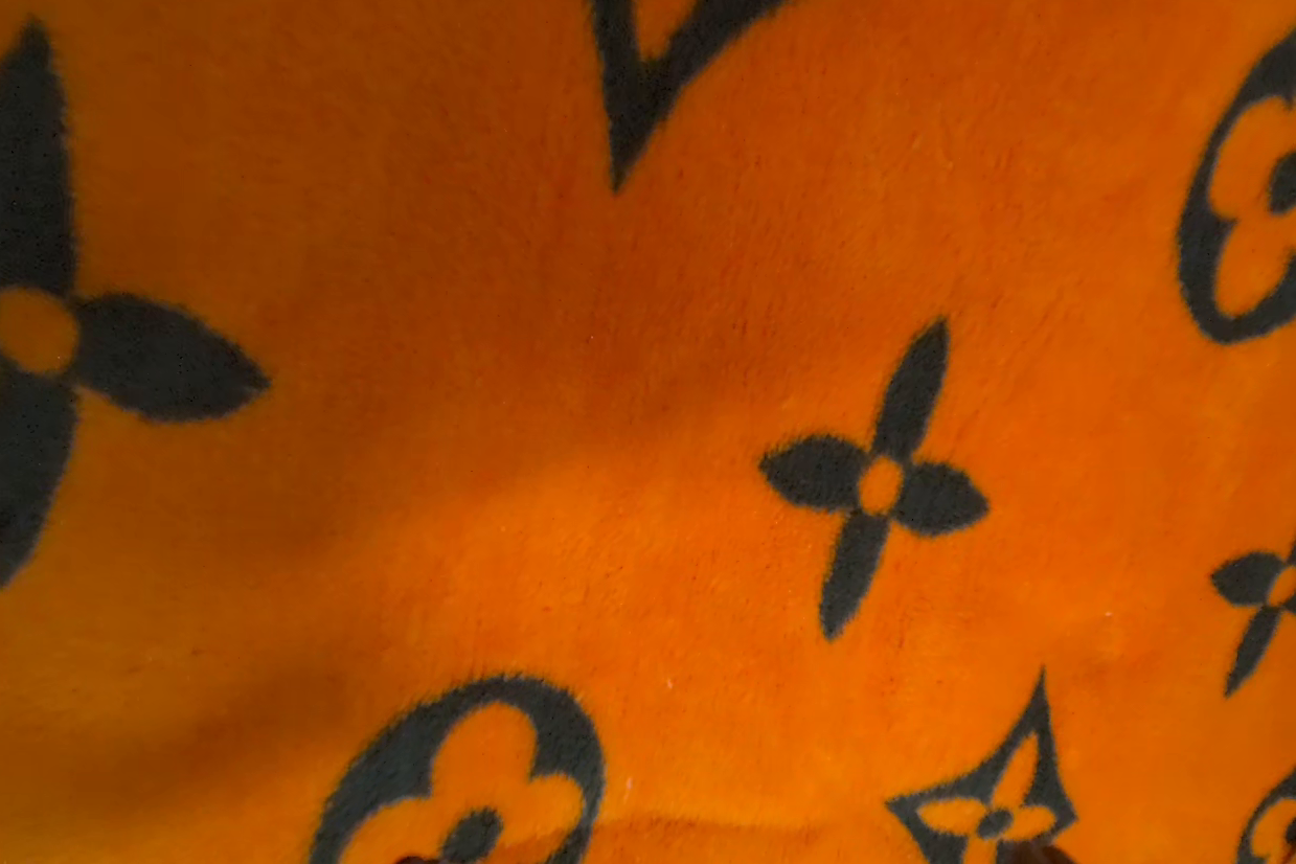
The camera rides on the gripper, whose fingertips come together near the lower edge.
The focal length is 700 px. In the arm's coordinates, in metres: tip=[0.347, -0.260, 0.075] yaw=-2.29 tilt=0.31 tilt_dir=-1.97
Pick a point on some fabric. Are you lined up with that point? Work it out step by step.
Fabric: at (707, 381)
Where the gripper would land: (668, 653)
Error right in the image ≈ 0.009 m
Error up in the image ≈ 0.050 m
Image right, in the arm's axes = (cos(yaw), sin(yaw)) = (cos(-2.29), sin(-2.29)) = (-0.659, -0.752)
Image up, in the arm's axes = (-sin(yaw), cos(yaw)) = (0.752, -0.659)
Move = error right × image right + error up × image up = 0.009 × (-0.659, -0.752) + 0.050 × (0.752, -0.659) = (0.032, -0.040) m
Goal = tip + move = (0.347, -0.260) + (0.032, -0.040) = (0.379, -0.300) m
Distance to move = √(0.032² + (-0.040)²) = 0.051 m
Lined up (within 0.02 m)? 0.051 ≥ 0.02, so no
